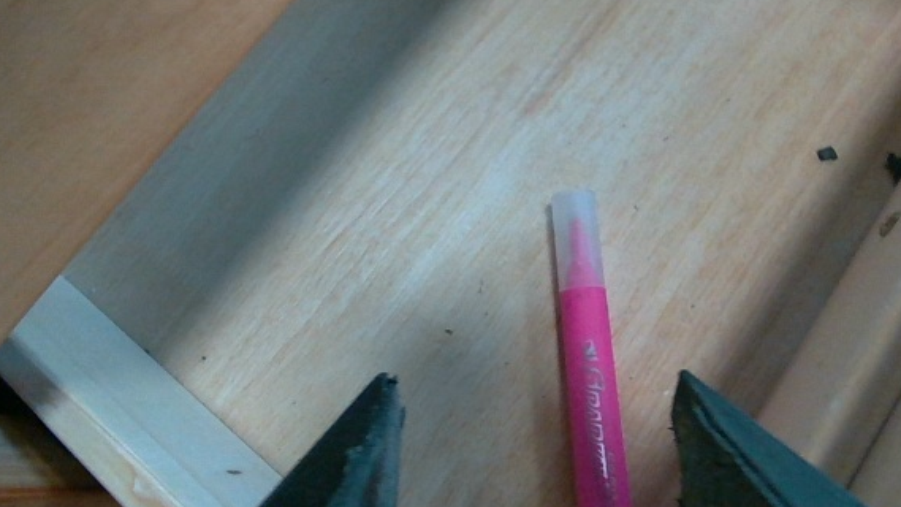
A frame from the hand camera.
Under 0.06 metres from my fingertips to the pink marker near (594,442)? Return JSON.
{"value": false}
Along the gripper's axis, how far is the drawer near (434,205) ahead of the jaws? (Unit: m) Return JSON.
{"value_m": 0.149}
How much lateral travel brings the tool tip in line with the drawer near (434,205)? (Unit: m) Return JSON. Count right as positive.
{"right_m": -0.020}
